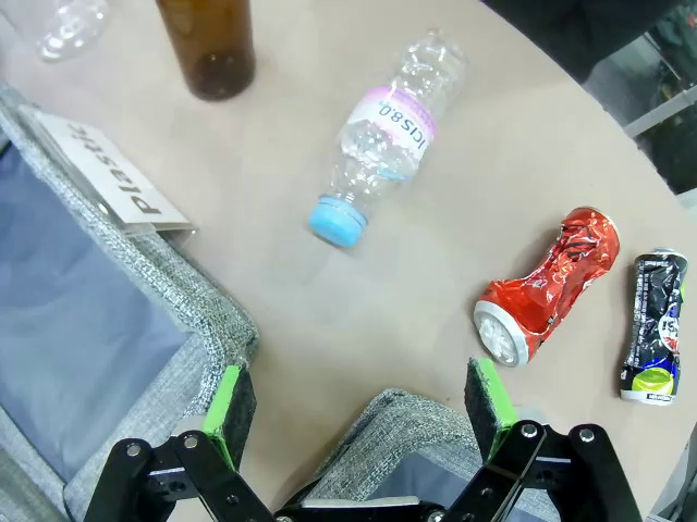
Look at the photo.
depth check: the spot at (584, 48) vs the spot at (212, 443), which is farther the spot at (584, 48)
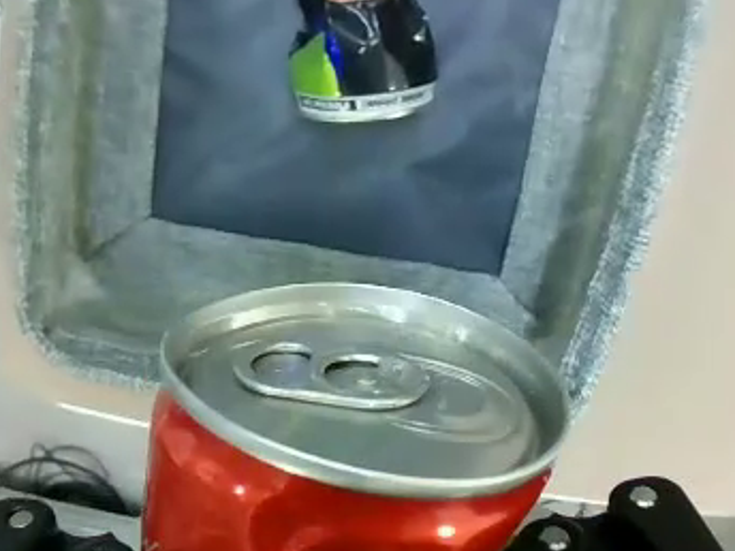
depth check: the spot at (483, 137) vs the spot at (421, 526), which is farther the spot at (483, 137)
